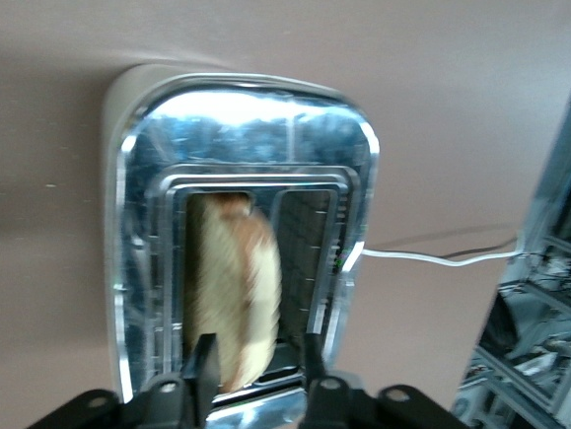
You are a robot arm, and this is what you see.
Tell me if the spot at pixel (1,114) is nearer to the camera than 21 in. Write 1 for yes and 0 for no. 1
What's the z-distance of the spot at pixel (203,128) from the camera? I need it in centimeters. 17.9 cm
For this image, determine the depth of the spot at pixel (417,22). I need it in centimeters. 41.9 cm
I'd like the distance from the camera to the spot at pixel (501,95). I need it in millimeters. 517 mm
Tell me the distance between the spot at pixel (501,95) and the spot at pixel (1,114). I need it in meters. 0.567 m
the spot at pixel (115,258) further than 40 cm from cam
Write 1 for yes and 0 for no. 0
